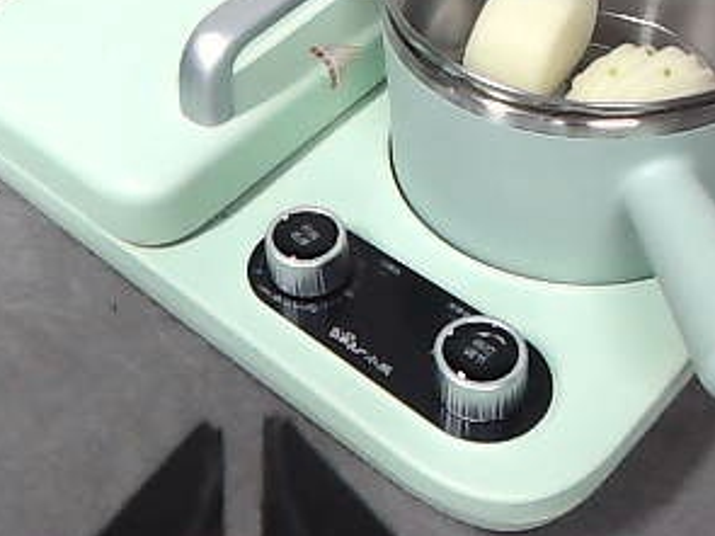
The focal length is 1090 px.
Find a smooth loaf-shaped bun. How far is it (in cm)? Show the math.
Position in the image: (527, 42)
Edge pixels: (480, 12), (585, 47)
Span in the image = √((585 − 480)² + (47 − 12)²) = 111 px
Actual span ≈ 4.3 cm
Distance from the camera = focal length × actual span ÷ span in the image = 1090 × 4.3 ÷ 111 = 42.2 cm
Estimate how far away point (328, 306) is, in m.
0.428
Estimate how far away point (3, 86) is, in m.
0.497
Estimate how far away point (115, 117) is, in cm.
47.3
